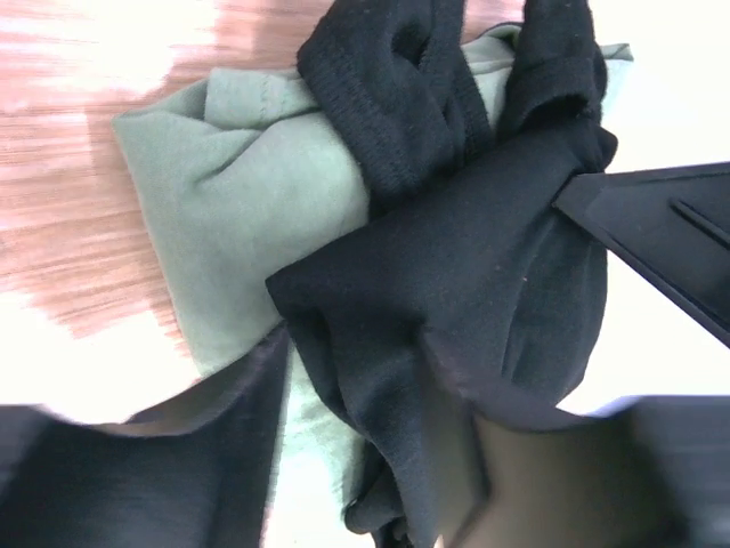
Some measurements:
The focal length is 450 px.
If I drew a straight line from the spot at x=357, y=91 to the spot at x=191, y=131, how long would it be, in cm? Around 4.7 centimetres.
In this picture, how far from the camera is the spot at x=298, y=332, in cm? Around 13.7 centimetres.
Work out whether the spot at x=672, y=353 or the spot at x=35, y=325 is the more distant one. The spot at x=672, y=353.
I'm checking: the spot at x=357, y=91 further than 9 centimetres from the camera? Yes.
